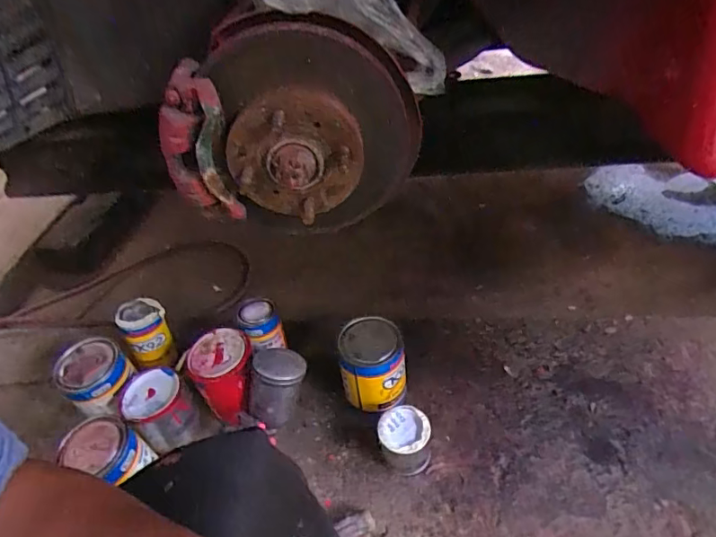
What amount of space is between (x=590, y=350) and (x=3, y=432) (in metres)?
0.906

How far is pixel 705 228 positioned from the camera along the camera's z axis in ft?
4.617

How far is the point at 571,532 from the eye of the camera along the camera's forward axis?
2.318ft

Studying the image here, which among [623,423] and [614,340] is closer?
[623,423]

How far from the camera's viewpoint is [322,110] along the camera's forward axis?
491mm

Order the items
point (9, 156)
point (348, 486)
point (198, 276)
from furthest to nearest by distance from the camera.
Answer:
point (198, 276)
point (9, 156)
point (348, 486)

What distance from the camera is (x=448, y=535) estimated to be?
0.712 m

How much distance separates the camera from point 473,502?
29.34 inches

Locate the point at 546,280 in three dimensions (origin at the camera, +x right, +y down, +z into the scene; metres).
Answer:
(0.486, 0.031, 1.318)

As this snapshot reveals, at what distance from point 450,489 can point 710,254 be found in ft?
3.336

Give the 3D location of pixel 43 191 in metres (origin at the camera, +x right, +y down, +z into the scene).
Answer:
(-0.719, -0.175, 1.166)

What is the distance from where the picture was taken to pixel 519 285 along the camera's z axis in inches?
52.27

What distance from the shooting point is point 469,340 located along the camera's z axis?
986 millimetres

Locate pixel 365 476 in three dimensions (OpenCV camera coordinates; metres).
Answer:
(0.011, 0.321, 0.788)

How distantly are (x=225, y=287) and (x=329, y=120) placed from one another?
1.001m

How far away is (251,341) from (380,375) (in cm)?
23.3

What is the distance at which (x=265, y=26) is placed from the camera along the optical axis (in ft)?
1.542

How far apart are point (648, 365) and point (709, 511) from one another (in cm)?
25.2

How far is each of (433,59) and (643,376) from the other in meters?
0.693

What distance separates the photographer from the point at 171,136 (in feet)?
1.642

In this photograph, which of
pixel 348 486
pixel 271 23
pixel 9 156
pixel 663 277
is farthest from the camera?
pixel 663 277

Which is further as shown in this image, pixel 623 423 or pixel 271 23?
pixel 623 423

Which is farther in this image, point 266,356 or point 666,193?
point 666,193
